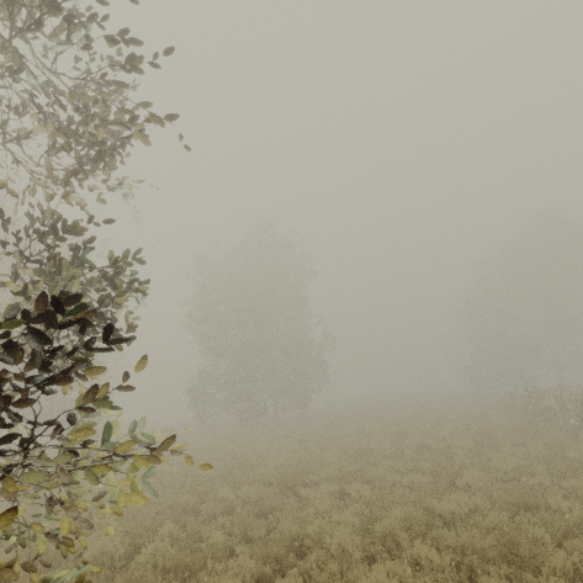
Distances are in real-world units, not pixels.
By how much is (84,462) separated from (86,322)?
192 cm

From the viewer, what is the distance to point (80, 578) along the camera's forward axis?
3241 millimetres

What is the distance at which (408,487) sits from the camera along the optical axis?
34.1ft

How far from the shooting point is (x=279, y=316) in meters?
34.8

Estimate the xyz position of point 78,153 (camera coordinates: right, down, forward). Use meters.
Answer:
(-3.06, -1.96, 5.38)

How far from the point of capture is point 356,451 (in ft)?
50.0

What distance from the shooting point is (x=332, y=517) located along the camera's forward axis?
910 centimetres

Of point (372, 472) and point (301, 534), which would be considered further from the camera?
point (372, 472)

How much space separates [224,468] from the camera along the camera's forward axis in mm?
14508

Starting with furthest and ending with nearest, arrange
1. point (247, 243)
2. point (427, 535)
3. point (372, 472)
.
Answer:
point (247, 243)
point (372, 472)
point (427, 535)

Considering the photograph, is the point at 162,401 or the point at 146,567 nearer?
the point at 146,567

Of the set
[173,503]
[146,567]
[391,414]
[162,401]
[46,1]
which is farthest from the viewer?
[162,401]

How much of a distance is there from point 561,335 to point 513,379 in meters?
6.07

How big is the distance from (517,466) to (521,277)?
34.9m

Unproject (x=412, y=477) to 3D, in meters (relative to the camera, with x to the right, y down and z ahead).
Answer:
(3.10, 4.91, 10.65)

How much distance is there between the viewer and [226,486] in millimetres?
11438

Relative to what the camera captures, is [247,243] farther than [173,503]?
Yes

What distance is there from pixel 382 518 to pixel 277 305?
28009 millimetres

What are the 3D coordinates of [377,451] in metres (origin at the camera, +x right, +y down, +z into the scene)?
(3.13, 6.03, 15.06)

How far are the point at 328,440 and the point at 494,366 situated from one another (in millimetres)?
31610

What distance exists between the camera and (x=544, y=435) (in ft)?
53.3
